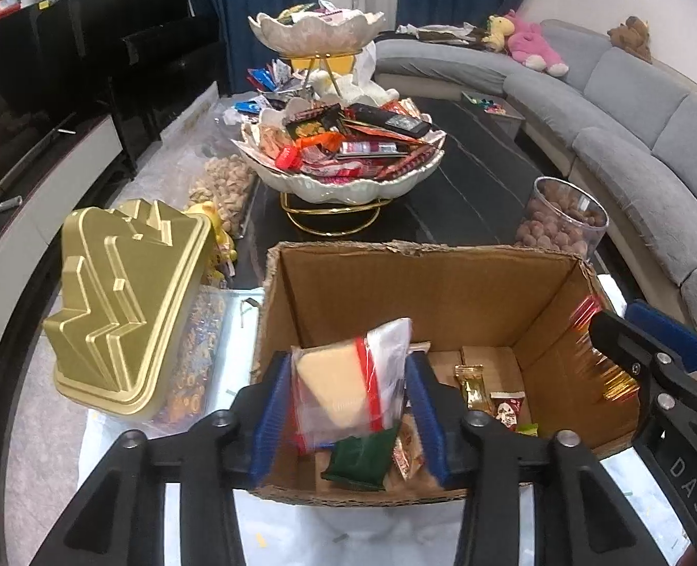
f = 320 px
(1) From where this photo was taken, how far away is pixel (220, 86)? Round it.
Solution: 196 centimeters
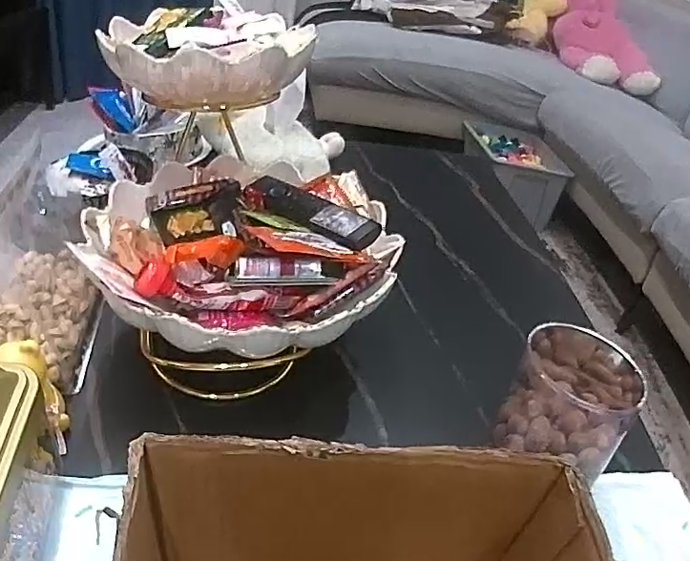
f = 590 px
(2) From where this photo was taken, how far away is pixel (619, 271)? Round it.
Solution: 154 centimeters
